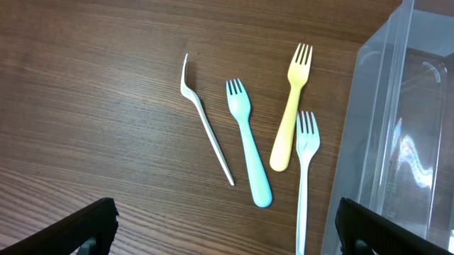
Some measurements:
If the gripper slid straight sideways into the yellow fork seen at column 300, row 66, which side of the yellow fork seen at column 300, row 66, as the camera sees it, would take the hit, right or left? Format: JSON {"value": "left"}
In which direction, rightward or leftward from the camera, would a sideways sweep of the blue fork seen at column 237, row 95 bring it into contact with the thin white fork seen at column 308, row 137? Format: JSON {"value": "rightward"}
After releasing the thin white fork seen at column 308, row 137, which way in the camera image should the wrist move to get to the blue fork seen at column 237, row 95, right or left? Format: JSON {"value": "left"}
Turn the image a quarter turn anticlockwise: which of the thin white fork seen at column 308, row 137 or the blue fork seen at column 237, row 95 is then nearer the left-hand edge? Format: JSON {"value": "the blue fork"}
